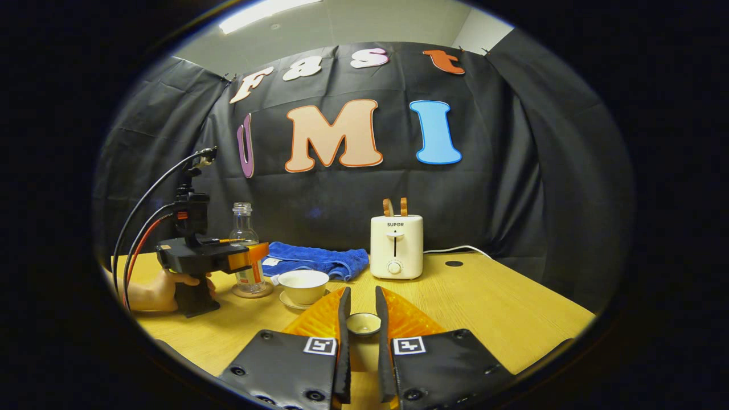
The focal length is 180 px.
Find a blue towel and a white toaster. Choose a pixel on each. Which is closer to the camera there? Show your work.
Blue towel: at (340, 263), depth ≈ 44.8 cm
White toaster: at (396, 231), depth ≈ 40.6 cm
Comparison: 40.6 < 44.8
Answer: white toaster
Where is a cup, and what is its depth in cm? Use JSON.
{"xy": [302, 282], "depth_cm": 30.1}
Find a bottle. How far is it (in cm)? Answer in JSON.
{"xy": [241, 232], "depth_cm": 29.3}
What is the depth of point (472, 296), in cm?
27.8
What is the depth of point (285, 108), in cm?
67.0
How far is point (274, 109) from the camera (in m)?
0.68
